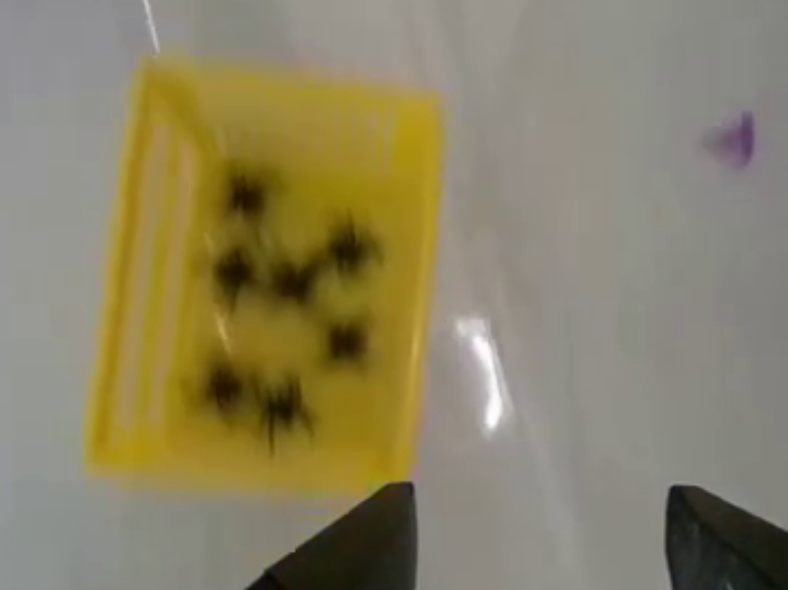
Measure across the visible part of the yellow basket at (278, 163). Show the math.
Real span ≈ 15.0 cm
Edge pixels: (244, 486), (295, 77)
Span in pixels = √((295 - 244)² + (486 - 77)²) = 412 px
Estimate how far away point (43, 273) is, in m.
0.301
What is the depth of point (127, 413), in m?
0.267
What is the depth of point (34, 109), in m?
0.305
